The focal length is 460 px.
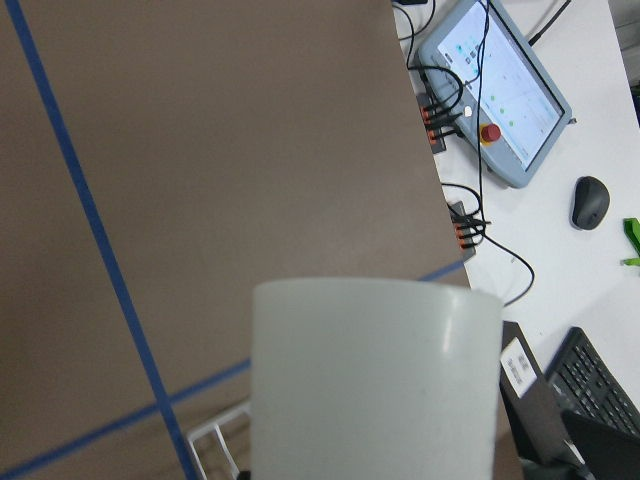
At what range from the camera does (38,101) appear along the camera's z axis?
15.47 inches

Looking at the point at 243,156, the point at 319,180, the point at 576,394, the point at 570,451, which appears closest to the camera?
the point at 243,156

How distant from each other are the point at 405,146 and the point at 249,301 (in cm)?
27.2

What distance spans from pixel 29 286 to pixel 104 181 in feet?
0.353

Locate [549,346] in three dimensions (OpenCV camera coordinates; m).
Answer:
(0.413, 0.196, 0.836)

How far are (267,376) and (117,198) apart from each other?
0.355 m

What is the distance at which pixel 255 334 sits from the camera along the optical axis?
125 mm

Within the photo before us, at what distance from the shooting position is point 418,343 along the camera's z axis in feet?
0.334

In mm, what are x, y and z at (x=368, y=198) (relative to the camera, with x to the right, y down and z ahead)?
(56, -47, 546)

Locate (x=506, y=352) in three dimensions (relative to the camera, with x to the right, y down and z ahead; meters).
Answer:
(0.278, 0.171, 0.694)

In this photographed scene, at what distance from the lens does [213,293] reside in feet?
1.493

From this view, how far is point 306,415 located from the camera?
105mm

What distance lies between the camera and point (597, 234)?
92.0 centimetres

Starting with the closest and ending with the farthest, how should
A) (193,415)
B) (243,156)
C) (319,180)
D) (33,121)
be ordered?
(33,121) → (193,415) → (243,156) → (319,180)

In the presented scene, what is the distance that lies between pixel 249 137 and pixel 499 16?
0.549 meters

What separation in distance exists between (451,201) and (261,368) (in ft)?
2.132

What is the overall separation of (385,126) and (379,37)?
0.109 metres

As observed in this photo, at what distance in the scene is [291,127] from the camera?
503 mm

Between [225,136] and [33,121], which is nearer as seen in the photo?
[33,121]

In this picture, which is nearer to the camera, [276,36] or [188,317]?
[188,317]

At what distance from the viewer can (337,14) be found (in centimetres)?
53.8

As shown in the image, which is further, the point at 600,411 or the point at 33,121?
the point at 600,411

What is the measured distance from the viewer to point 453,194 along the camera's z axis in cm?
72.7
